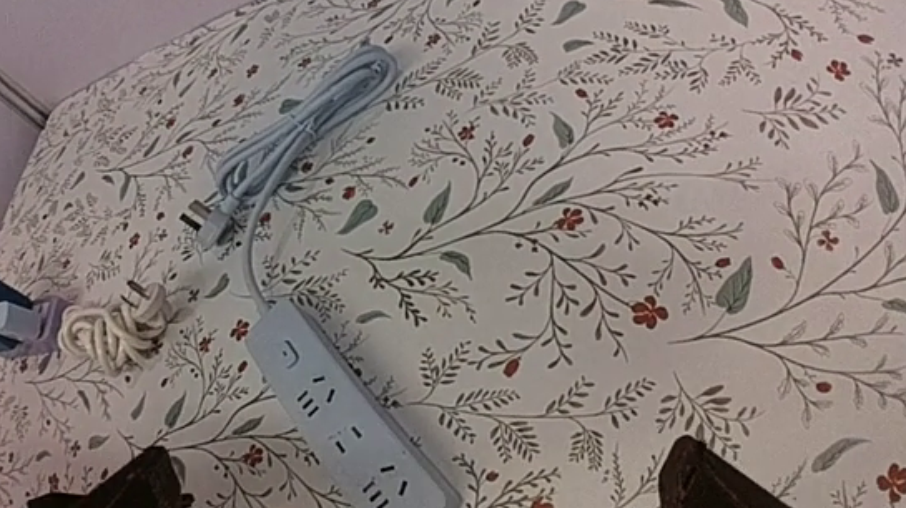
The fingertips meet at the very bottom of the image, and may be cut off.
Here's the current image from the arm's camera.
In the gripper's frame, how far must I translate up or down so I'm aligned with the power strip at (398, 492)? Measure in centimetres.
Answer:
15.7cm down.
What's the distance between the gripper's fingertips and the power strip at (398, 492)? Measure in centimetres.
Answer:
About 19.0cm.
